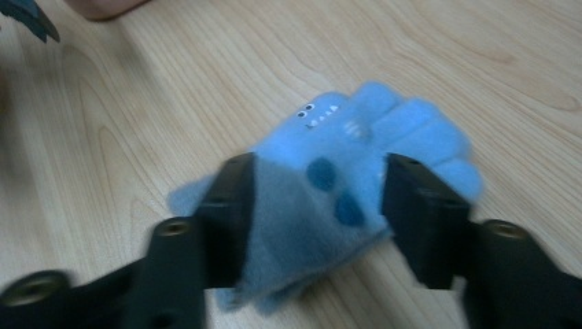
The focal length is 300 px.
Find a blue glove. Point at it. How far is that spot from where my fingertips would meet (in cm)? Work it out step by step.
Where the fingertips would meet: pixel (314, 181), depth: about 11.2 cm
Blue glove: pixel (320, 222), depth: about 12.2 cm
Forward = object depth - fingertip depth = 12.2 - 11.2 = 1.0 cm
Right of the fingertips: about 0.3 cm
Down from the fingertips: about 1.7 cm
Total distance = sqrt(forward^2 + right^2 + down^2) = sqrt(1.0^2 + 0.3^2 + 1.7^2) = 2.0 cm
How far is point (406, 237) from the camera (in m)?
0.08
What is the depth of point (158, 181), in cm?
16.6
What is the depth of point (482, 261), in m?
0.06
